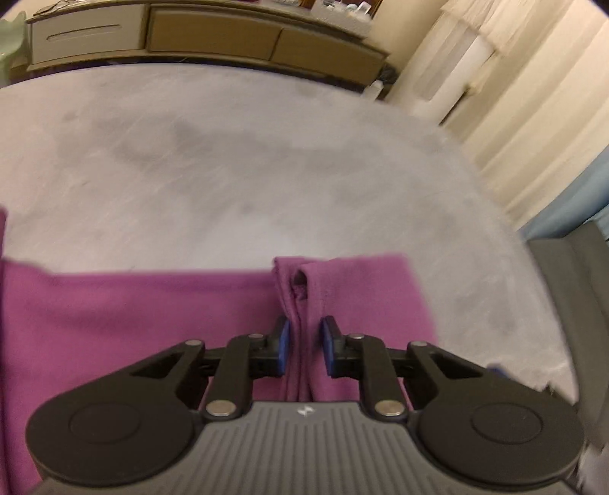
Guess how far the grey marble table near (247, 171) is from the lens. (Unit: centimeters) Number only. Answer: 26.8
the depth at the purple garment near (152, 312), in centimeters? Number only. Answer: 16.2
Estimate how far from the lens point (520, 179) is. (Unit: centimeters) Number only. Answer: 126.2
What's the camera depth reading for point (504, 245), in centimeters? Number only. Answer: 40.5
